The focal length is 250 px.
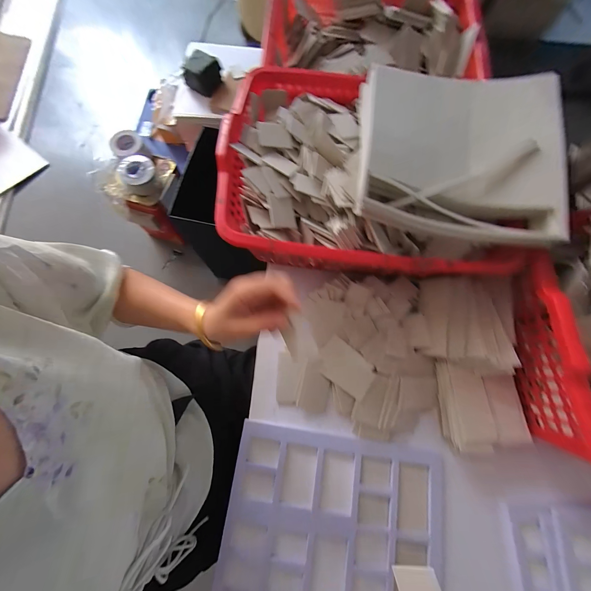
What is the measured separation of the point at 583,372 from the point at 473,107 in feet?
1.334

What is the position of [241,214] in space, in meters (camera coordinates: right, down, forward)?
(-0.095, -0.142, 0.441)

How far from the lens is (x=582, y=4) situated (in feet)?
2.355

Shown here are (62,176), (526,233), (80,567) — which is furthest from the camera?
(62,176)

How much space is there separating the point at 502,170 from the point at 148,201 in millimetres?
1132

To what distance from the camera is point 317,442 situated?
43.5cm

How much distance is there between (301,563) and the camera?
38.9 cm

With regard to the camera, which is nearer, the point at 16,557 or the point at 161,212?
the point at 16,557

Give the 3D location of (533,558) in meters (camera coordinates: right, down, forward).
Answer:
(0.384, 0.425, 0.406)

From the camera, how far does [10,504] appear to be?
0.156 m

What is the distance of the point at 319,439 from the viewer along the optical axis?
1.434ft

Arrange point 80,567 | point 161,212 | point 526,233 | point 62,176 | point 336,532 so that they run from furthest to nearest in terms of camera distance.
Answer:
point 62,176, point 161,212, point 336,532, point 526,233, point 80,567

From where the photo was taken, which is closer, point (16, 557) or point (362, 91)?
point (16, 557)

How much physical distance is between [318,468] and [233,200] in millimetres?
475

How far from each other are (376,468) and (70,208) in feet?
7.497

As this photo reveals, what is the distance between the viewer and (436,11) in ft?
1.851

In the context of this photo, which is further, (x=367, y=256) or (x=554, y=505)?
(x=554, y=505)

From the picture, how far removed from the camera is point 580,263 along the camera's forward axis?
1.194 feet

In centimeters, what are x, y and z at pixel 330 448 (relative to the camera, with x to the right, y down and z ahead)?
(6.0, 26.5, 43.6)

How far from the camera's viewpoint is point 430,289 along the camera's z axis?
0.474 meters

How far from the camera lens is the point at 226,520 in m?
0.411

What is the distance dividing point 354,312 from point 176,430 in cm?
34.1

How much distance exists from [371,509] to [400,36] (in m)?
0.939
